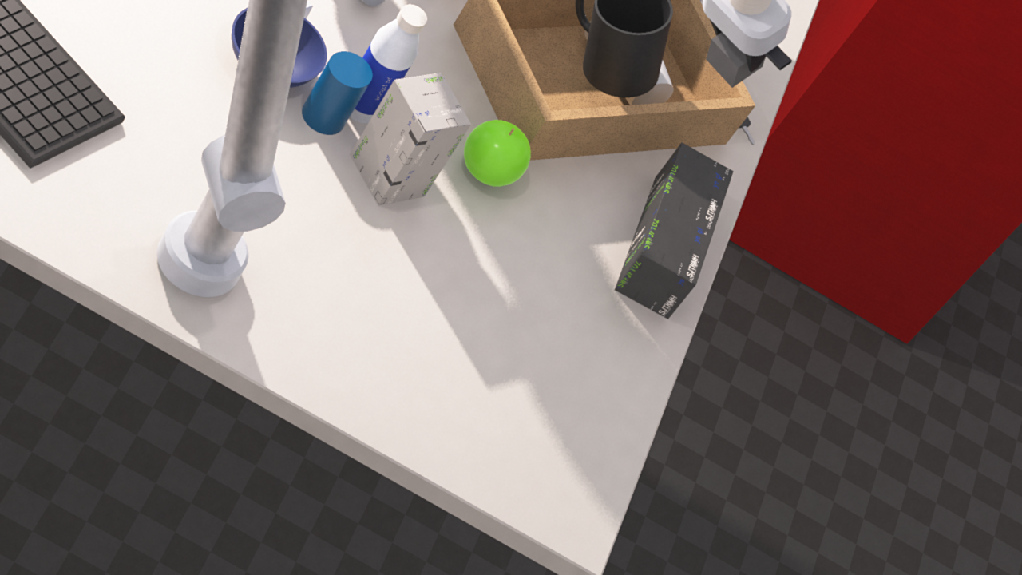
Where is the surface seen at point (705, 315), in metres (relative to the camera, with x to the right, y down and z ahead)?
(0.322, 0.047, 4.236)

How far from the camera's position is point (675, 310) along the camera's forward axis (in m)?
2.838

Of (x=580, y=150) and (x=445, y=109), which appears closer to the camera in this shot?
(x=445, y=109)

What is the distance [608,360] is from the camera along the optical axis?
2778mm

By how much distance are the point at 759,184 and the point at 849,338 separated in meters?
0.317

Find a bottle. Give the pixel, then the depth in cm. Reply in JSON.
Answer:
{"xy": [390, 58], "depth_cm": 275.1}

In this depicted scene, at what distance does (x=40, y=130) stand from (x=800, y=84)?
1.839 meters

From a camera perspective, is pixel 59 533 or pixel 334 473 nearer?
pixel 59 533

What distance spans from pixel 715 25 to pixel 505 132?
13.70 inches

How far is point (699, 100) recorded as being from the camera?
307.4cm

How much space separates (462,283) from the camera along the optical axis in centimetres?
275.5

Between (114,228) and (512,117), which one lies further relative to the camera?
(512,117)

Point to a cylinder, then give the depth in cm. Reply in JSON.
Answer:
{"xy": [337, 93], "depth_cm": 274.6}

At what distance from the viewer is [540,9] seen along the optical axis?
300.4 cm

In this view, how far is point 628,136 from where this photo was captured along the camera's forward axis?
2949mm

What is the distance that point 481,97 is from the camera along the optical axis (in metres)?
2.933

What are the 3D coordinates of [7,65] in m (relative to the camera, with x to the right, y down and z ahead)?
(-0.520, -0.229, 2.642)

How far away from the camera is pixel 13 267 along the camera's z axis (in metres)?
3.704

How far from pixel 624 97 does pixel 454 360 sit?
42.7cm
